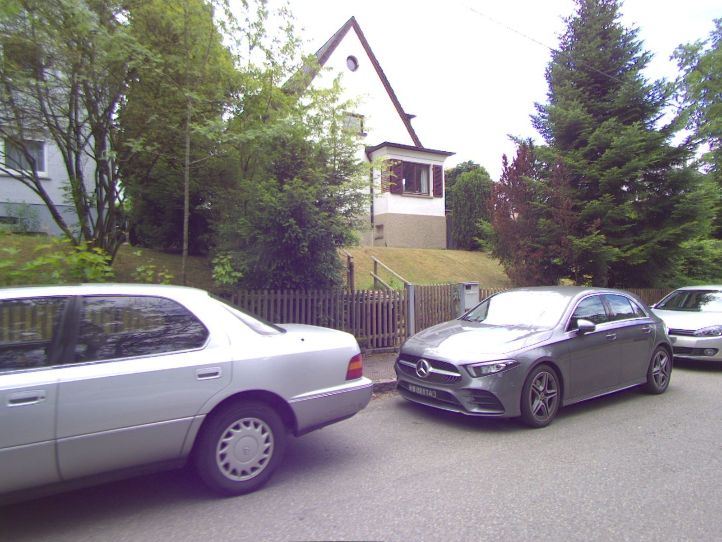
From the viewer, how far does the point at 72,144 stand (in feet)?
24.2

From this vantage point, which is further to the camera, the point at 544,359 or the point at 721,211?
the point at 721,211

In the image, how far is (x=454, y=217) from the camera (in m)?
19.6

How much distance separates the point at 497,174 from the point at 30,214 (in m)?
13.9

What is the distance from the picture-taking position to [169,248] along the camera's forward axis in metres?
13.0

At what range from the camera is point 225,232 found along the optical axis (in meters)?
7.63

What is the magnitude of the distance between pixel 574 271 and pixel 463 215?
5.46 meters

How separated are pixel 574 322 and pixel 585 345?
0.35 metres

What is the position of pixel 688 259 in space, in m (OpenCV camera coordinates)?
(12.79, -0.41, 17.95)

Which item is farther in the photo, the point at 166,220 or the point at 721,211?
the point at 721,211

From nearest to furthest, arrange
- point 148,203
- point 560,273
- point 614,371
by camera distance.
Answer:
point 614,371
point 148,203
point 560,273

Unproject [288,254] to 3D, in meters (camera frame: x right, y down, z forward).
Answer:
(-1.15, -0.25, 6.98)

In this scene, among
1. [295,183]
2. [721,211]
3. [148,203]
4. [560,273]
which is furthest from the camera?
[721,211]

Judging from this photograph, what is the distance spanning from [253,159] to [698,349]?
8.20m

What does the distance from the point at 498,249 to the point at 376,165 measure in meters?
8.74

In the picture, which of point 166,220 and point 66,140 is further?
point 166,220

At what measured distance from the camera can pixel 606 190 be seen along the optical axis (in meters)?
12.3

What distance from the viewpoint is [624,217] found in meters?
13.4

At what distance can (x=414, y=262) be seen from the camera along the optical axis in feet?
51.5

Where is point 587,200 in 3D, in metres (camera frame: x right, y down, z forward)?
(5.81, -1.75, 11.69)

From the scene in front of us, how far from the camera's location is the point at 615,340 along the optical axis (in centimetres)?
578

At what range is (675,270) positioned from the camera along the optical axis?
56.8 feet

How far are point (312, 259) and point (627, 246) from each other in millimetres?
8937
